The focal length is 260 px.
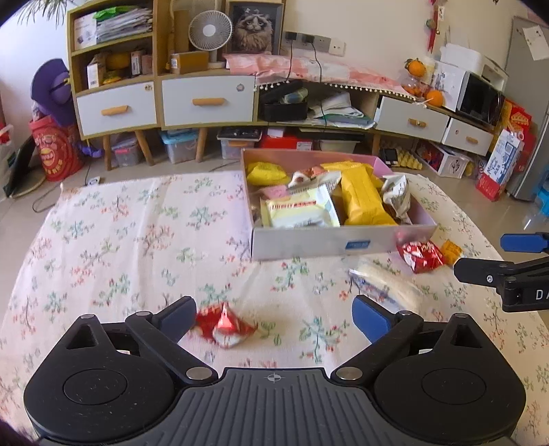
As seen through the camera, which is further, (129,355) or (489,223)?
(489,223)

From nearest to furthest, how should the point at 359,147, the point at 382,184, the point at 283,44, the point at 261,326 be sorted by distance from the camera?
1. the point at 261,326
2. the point at 382,184
3. the point at 283,44
4. the point at 359,147

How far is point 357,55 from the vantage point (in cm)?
105.0

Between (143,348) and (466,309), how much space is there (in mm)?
348

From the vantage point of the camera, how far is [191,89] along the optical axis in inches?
32.47

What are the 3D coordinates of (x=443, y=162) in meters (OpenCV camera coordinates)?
(1.005, -0.448, 1.246)

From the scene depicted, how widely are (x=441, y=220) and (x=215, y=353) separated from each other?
423 mm

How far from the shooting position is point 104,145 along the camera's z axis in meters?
0.908

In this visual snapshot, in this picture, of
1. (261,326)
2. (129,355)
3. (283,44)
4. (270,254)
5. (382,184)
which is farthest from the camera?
(283,44)

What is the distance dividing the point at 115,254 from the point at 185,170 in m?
0.842

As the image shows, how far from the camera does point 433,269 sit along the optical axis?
0.303 metres

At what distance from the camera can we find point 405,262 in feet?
1.011

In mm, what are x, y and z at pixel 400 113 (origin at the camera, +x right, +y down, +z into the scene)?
(590, -587, 1004)

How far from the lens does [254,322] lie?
23.6 cm

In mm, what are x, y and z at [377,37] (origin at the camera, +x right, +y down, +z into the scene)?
(541, -1064, 970)

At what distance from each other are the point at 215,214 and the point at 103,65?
1.010 meters

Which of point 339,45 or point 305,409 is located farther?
point 339,45

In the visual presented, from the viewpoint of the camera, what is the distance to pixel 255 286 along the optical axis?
0.266 metres

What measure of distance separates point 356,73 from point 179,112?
0.781 metres

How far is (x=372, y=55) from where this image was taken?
1050 mm

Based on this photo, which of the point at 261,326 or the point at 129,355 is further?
the point at 261,326

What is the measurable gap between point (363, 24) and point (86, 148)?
1508mm

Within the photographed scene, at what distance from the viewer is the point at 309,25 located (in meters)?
0.920
